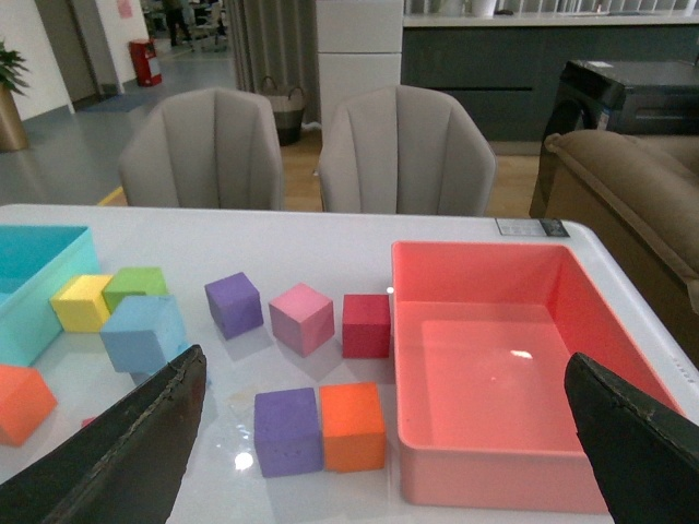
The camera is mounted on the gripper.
Query: does the purple cube at [286, 429] fall within 21 inches of gripper tips
Result: yes
Query: does the red bin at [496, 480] fall within 20 inches of gripper tips
Result: yes
Query: does the orange cube at [352, 423] fall within 7.2 inches of gripper tips
Result: no
